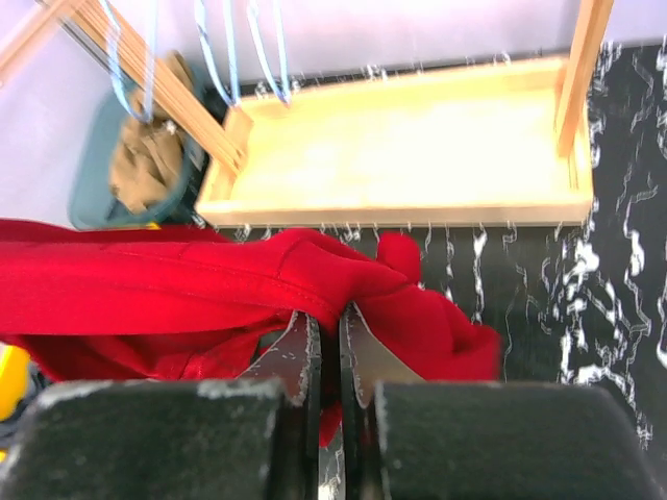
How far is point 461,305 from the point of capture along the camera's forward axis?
1.704 feet

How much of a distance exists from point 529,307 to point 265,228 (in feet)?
1.34

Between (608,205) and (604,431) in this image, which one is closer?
(604,431)

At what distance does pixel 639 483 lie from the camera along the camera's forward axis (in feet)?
0.10

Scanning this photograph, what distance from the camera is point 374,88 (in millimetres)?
663

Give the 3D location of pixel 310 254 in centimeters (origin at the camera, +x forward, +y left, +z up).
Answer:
(15.0, 1.0, 0.0)

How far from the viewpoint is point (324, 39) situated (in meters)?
0.71

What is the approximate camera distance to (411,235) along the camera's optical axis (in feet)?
1.91

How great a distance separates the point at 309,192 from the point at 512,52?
401mm

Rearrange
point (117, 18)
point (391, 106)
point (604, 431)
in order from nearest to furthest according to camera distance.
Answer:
point (604, 431)
point (117, 18)
point (391, 106)

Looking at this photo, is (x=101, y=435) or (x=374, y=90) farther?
(x=374, y=90)

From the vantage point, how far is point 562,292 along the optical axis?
487 millimetres

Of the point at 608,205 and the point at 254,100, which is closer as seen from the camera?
the point at 608,205

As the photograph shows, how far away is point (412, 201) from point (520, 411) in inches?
20.78

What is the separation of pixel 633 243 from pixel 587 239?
0.05 m

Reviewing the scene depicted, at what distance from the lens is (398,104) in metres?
0.68

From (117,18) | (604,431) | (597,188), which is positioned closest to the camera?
(604,431)

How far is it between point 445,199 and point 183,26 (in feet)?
1.92

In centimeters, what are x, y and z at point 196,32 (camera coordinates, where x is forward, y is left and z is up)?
(75.2, 26.3, 41.3)

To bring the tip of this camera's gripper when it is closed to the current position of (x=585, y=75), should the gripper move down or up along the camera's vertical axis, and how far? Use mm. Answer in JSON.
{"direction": "up", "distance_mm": 205}

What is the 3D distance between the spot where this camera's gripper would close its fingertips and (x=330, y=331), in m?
0.02

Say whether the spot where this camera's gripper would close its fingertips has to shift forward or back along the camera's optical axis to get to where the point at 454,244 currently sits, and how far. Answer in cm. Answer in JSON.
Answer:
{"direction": "forward", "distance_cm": 40.7}

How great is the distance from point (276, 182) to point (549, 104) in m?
0.44

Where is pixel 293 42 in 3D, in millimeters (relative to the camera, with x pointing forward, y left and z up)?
(729, 80, 382)

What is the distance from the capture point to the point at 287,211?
0.61 m

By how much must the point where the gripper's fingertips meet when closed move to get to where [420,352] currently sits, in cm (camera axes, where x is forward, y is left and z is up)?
(3.7, -4.0, -2.6)

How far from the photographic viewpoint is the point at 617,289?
1.537ft
